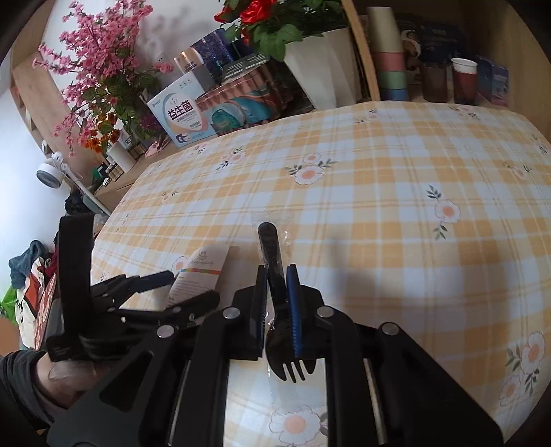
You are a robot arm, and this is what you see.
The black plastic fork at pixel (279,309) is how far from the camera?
0.108 meters.

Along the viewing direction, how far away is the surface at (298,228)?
0.222 meters.

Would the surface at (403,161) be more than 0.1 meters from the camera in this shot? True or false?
True.

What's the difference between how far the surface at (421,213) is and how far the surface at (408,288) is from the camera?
0.035 meters.

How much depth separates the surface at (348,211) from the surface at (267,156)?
0.133 meters.

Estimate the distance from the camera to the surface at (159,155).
0.853 meters.

